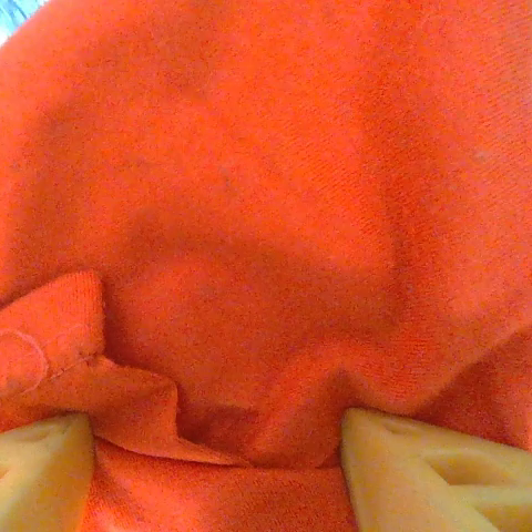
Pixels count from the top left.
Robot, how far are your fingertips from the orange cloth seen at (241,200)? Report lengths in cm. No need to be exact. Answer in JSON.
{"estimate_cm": 5}

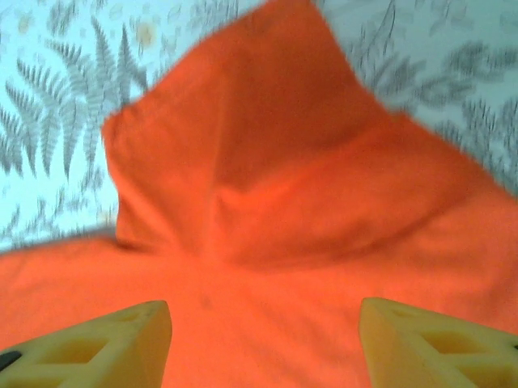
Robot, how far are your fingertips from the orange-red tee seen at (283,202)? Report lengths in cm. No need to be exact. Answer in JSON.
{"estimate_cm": 9}

